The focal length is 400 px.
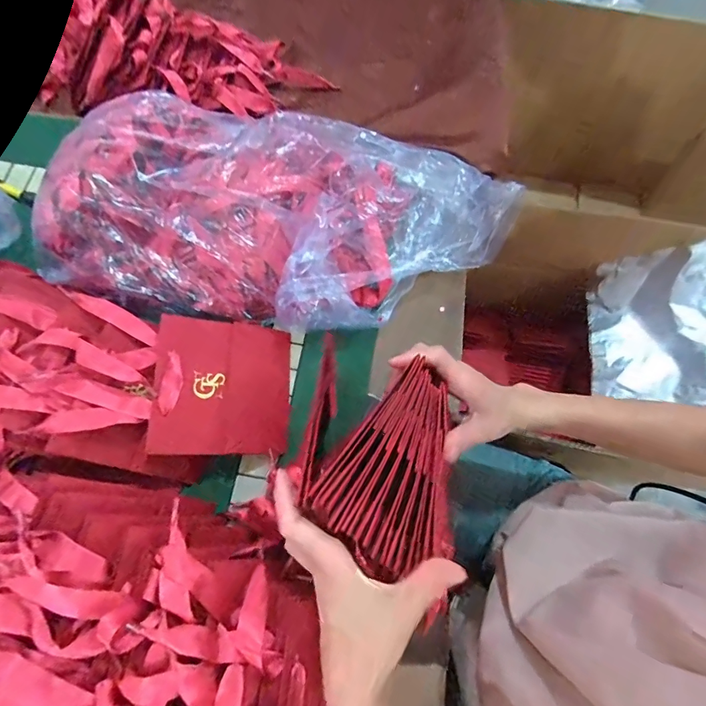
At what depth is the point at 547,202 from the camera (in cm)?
105.6

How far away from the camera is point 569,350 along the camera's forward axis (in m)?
0.817

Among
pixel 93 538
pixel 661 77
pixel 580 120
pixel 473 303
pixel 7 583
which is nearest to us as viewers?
pixel 7 583

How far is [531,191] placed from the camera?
103.0cm

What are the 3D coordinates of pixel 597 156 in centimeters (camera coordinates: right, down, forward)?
(78.9, -63.4, 128.1)

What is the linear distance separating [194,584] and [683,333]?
0.767 meters

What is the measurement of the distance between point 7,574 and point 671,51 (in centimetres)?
138.9

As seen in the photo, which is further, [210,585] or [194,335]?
[194,335]

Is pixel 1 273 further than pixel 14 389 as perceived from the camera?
Yes

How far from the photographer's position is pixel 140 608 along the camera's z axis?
28.2 centimetres

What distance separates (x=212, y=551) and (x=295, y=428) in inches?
5.53

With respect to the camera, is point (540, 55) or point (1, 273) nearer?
point (1, 273)

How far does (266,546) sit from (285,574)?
0.028 metres

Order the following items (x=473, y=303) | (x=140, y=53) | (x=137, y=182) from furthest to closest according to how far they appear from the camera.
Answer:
(x=473, y=303)
(x=140, y=53)
(x=137, y=182)

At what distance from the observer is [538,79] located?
1.044 metres

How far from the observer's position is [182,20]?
0.522m

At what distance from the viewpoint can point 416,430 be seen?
313mm

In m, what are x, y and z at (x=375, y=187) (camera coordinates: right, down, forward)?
(0.024, -0.174, 0.417)

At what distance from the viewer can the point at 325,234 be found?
39.8 centimetres

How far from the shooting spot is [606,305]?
0.745m

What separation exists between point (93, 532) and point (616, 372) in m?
0.772

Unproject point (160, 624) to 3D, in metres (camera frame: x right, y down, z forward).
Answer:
(-0.136, 0.191, 0.280)

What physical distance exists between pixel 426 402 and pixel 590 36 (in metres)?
1.015
